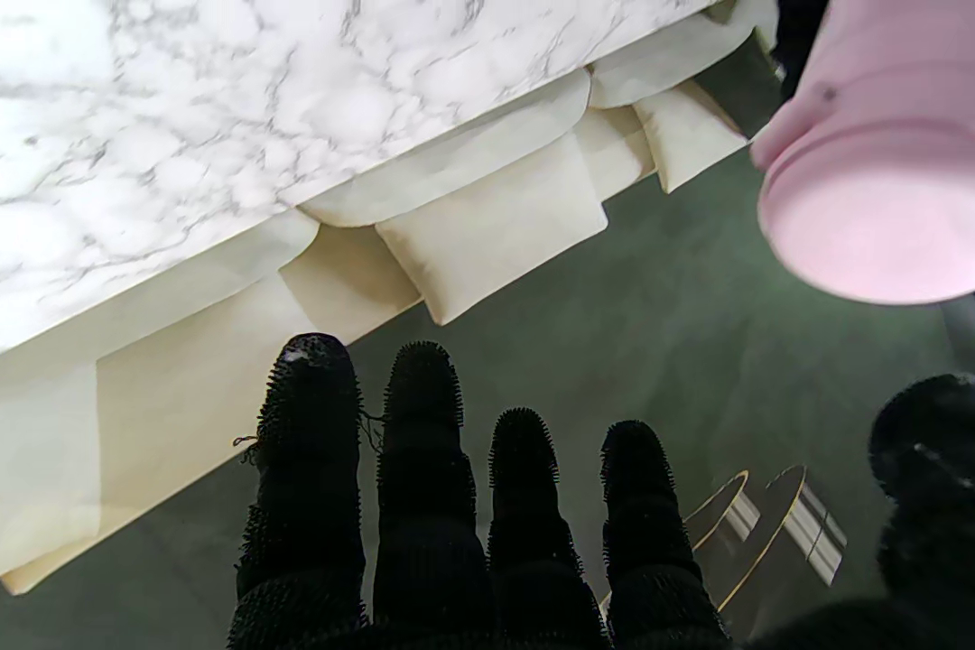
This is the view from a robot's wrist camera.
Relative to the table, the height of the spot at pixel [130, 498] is 140 millimetres.
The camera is 149 millimetres above the table.
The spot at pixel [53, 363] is 0 millimetres above the table.
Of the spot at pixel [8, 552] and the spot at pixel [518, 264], the spot at pixel [8, 552] is lower.
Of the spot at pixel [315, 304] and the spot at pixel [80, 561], the spot at pixel [80, 561] is higher.
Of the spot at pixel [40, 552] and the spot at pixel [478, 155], the spot at pixel [478, 155] is lower.
